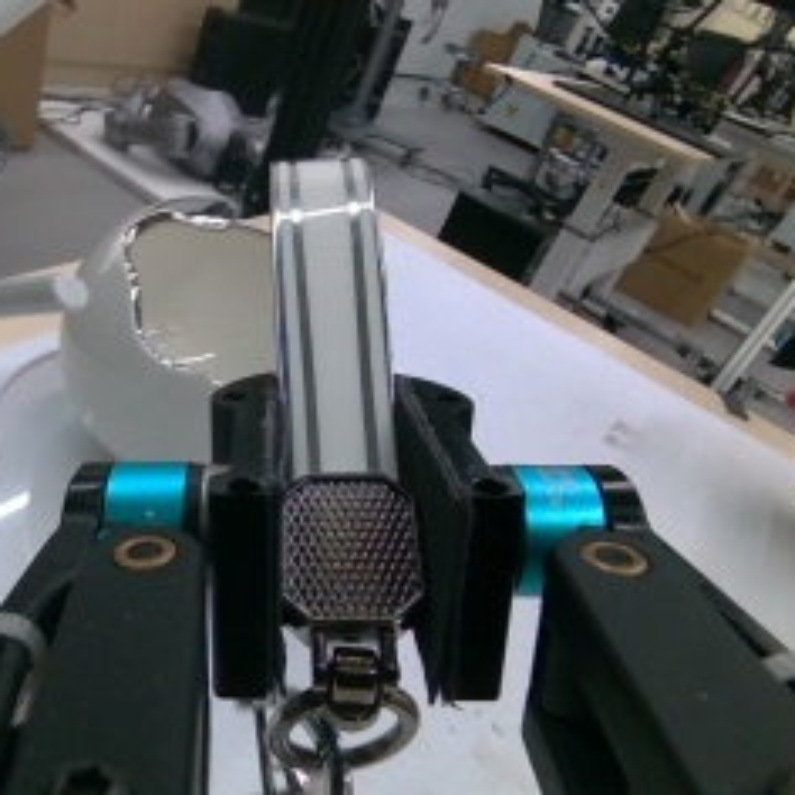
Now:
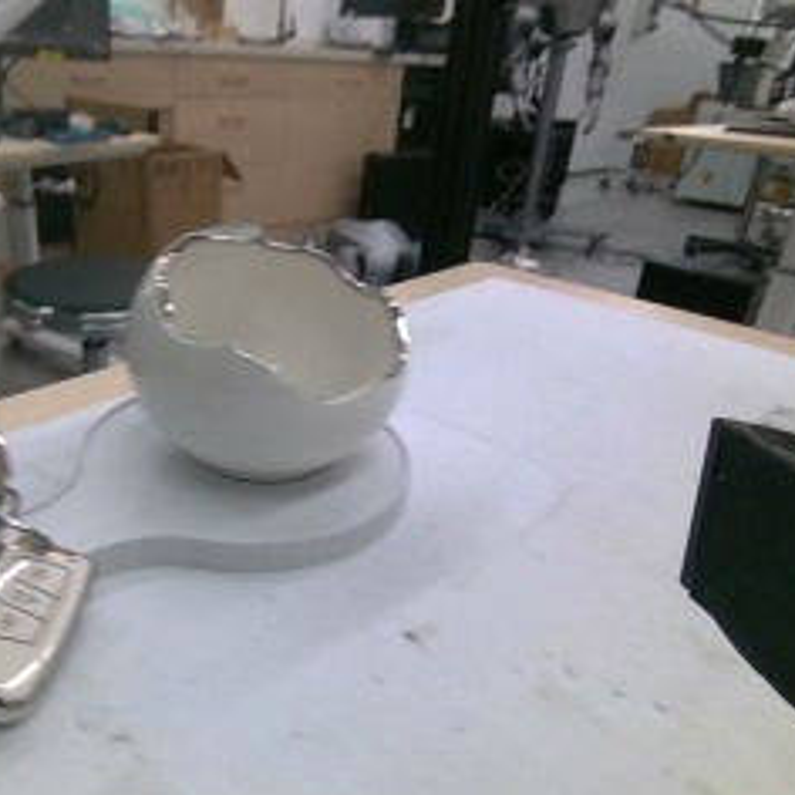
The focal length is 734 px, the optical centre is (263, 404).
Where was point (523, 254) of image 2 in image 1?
[346, 153]
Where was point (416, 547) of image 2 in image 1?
hidden
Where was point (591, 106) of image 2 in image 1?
[434, 15]
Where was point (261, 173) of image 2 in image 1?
[93, 3]
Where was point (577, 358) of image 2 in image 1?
[458, 344]
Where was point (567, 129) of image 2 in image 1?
[404, 29]
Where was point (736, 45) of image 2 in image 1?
out of view
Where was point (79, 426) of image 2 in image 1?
out of view
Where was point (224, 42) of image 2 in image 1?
out of view
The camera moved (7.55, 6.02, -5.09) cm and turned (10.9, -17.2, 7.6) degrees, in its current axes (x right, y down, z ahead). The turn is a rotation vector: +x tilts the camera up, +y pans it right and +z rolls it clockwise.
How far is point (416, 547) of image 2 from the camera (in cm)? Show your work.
Match in image 1: hidden, so can't triangulate
Depth ≈ 33.7 cm
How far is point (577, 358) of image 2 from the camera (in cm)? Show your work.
Match in image 1: (458, 344)
Lens distortion: small
Corrected for the turn = (458, 344) rotated by (-10.9, 17.2, -7.6) degrees = (721, 441)
Shift in x = 721 − 577 = 144 px
Pixels from centre = 721 − 263 = 458 px
Depth = (focal length × move right − pixels from centre × move ahead) / shift = (734 × 7.55 − 458 × (-5.09)) / 144 = (5541.7 − (-2331.22)) / 144 = 7872.92 / 144 = 54.7 cm
